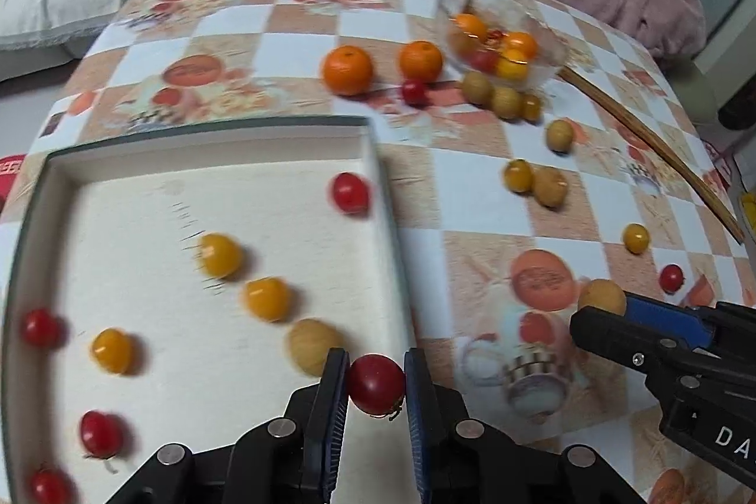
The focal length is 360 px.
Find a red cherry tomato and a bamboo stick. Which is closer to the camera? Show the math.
Red cherry tomato: at (375, 385), depth ≈ 11.2 cm
Bamboo stick: at (663, 151), depth ≈ 29.9 cm
Depths: 11.2 < 29.9
Answer: red cherry tomato
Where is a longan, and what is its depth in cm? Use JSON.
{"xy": [601, 297], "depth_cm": 14.0}
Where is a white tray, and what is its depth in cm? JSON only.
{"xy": [150, 169], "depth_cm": 19.0}
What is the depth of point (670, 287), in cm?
22.4
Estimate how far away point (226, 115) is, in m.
0.223
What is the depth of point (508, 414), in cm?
17.9
